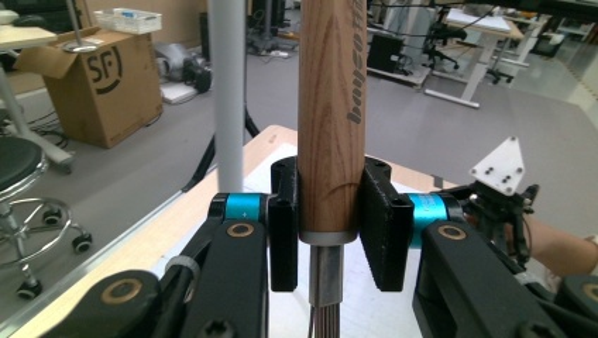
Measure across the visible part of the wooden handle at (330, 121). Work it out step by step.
True span ≈ 2.0 cm
Opposite edges: (300, 121), (364, 122)
Apparent span = sqrt((364 - 300)^2 + (122 - 121)^2) = 64 px
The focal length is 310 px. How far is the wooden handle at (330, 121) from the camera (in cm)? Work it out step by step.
Depth = focal length * true span / apparent span = 310 * 2.0 / 64 = 9.7 cm
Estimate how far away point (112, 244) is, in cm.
121.7
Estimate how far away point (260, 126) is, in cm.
213.6
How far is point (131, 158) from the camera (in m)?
1.669
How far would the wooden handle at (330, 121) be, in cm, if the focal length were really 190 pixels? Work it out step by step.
Depth = focal length * true span / apparent span = 190 * 2.0 / 64 = 5.9 cm
